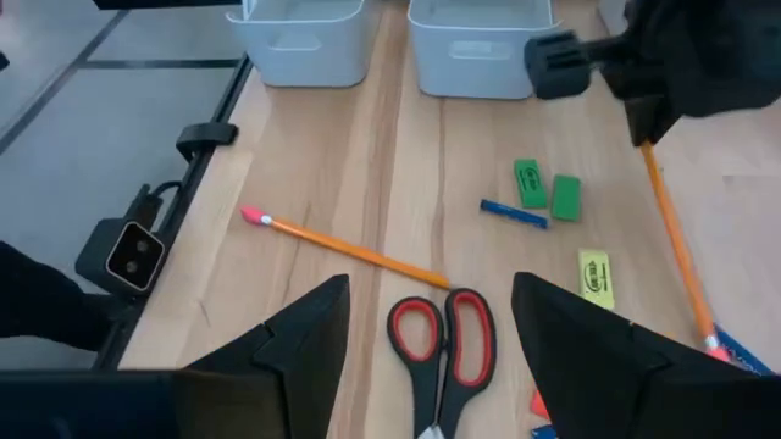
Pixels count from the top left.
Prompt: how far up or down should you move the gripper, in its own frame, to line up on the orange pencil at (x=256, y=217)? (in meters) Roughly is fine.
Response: It's 0.06 m down.

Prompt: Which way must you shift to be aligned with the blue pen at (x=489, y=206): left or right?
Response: Pretty sure it's right.

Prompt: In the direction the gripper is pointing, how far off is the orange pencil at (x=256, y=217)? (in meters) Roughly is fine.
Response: Roughly 0.22 m.

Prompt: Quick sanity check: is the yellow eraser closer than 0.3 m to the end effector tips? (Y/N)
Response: Y

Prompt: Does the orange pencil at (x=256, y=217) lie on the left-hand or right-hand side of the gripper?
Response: Left!

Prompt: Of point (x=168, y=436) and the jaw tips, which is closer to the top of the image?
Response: The jaw tips are closer to the top edge than point (x=168, y=436).

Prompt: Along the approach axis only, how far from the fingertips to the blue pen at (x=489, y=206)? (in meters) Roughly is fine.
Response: 0.22 m along the approach axis.

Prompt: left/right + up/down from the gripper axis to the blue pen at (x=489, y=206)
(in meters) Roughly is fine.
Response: Move 0.07 m right and 0.05 m down.

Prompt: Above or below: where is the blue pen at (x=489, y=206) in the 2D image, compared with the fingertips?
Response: In the 2D image, the blue pen at (x=489, y=206) is above the fingertips.

